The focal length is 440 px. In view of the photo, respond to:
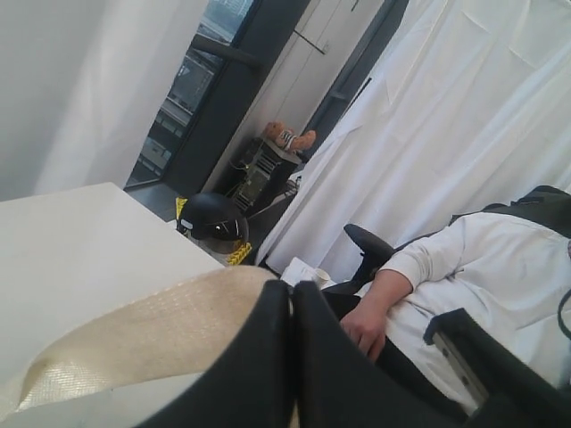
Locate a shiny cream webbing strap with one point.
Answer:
(135,334)

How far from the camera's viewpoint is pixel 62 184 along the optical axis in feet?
2.14

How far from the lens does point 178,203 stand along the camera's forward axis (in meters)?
2.17

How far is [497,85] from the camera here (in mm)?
1964

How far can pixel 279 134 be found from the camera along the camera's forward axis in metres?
2.52

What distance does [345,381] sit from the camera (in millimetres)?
71

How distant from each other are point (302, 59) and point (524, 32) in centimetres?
105.4

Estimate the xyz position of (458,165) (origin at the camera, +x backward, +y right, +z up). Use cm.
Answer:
(-201.4, 79.5, 13.2)

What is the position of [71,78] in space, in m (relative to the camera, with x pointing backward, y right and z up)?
(-0.562, -0.269, 0.146)

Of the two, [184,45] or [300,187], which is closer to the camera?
[184,45]

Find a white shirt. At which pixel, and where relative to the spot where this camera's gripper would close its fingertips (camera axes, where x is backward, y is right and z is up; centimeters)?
(482, 268), offset (-86.7, 44.1, -13.5)

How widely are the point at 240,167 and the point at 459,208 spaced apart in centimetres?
121.4

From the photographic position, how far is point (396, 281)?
3.267ft

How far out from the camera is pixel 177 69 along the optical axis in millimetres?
682

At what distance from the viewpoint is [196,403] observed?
0.211ft

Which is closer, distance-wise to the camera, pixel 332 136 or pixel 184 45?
pixel 184 45

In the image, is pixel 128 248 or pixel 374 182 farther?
pixel 374 182

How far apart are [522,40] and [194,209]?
1.57 metres

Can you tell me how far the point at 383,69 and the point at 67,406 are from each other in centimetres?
198.9
